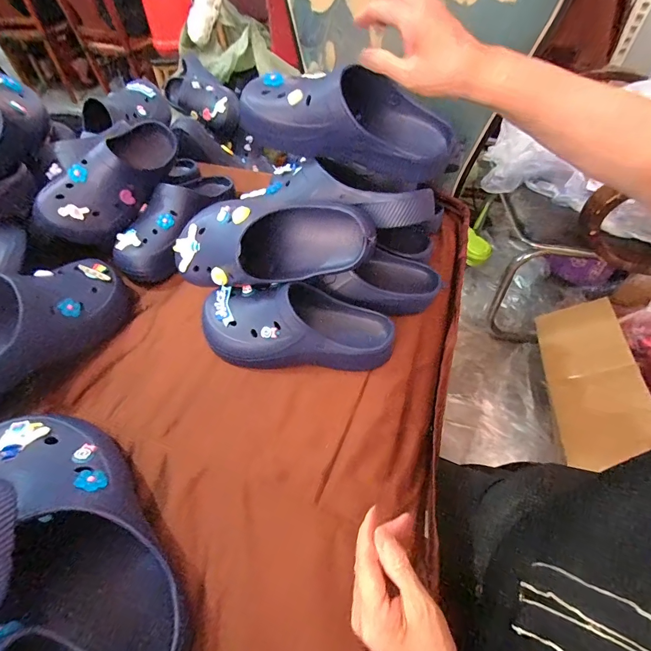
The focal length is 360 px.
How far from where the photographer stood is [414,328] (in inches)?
20.87

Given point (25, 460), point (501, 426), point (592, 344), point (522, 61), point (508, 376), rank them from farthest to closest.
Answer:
point (508, 376)
point (501, 426)
point (592, 344)
point (25, 460)
point (522, 61)

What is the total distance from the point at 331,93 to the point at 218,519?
1.580 ft

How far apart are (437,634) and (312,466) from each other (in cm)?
18.5

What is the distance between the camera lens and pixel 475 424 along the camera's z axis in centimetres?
108.9

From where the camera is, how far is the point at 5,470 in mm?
352

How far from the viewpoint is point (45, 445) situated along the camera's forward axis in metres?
0.373

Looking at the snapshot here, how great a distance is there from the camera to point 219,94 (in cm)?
105.9

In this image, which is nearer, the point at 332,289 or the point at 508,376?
the point at 332,289

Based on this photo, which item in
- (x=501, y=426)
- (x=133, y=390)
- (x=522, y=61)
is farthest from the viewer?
(x=501, y=426)

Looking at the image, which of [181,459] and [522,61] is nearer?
[522,61]

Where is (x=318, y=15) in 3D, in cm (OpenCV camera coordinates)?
(-1.2, -54.2, 63.6)

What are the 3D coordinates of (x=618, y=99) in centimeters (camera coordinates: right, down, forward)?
(25.6, -19.7, 31.8)

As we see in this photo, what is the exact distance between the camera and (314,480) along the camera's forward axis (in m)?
0.401

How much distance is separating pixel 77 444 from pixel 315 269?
32.9 cm

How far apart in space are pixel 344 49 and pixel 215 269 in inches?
19.38

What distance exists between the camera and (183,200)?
0.613m

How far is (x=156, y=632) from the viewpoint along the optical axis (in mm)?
306

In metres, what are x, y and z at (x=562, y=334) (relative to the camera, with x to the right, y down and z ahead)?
(0.659, 0.026, 1.013)

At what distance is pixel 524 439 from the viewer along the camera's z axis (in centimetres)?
102.9

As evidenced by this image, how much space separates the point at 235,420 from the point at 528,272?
4.612 ft

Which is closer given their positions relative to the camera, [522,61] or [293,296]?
[522,61]

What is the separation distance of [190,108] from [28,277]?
0.809 m
